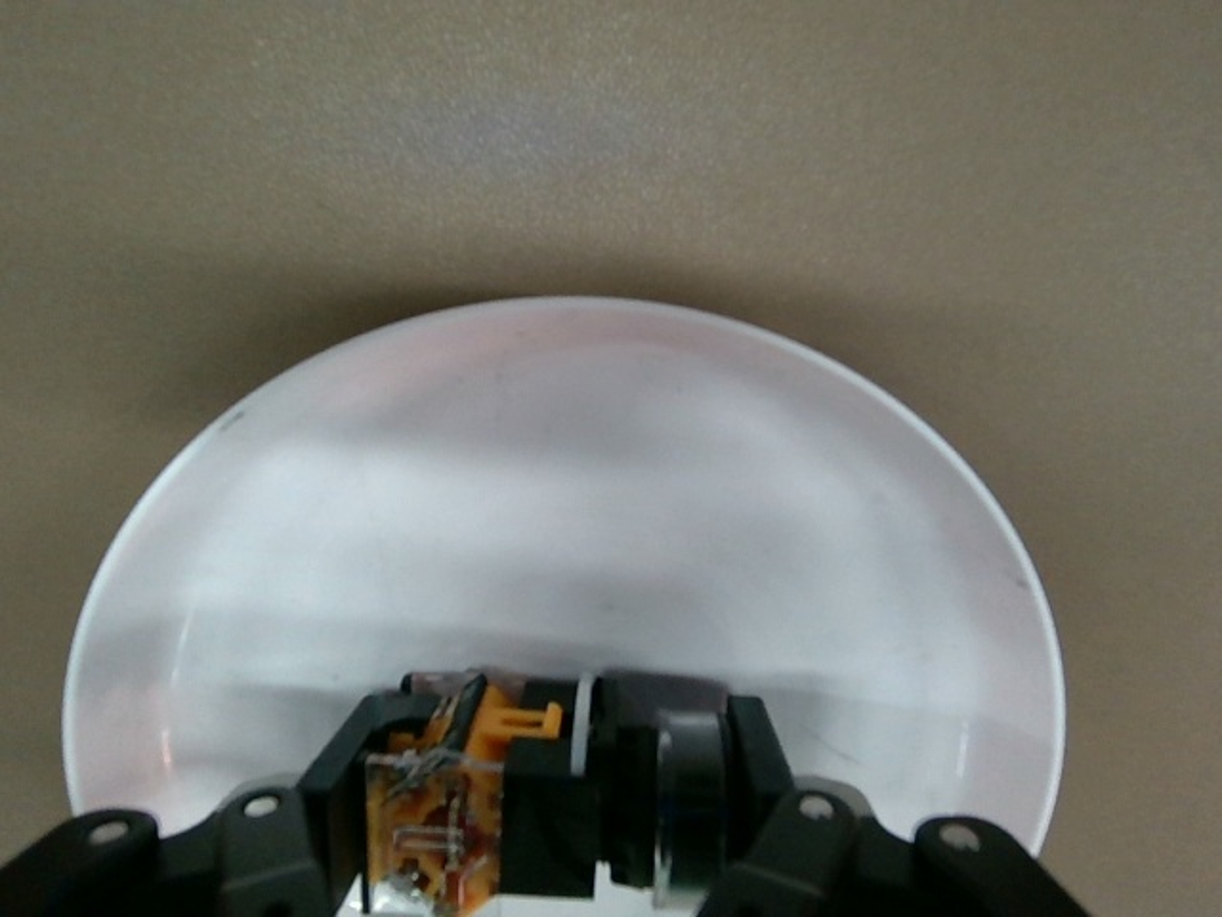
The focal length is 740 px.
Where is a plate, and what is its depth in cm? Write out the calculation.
Pixel: (531, 486)
Endpoints: (105, 557), (1037, 580)
Size in the image = sqrt((1037 - 105)^2 + (580 - 557)^2) = 932 px
Real size: about 16.0 cm
Depth = focal length * real size / size in the image = 740 * 16.0 / 932 = 12.7 cm
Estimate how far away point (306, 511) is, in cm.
13.4
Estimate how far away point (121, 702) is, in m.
0.136
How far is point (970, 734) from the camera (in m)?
0.146
